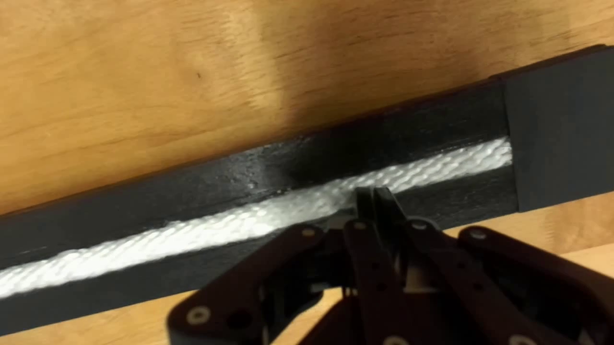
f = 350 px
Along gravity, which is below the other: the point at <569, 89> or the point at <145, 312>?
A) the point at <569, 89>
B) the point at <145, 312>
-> B) the point at <145, 312>
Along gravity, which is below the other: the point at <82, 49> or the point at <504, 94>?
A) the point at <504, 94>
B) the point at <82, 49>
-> B) the point at <82, 49>
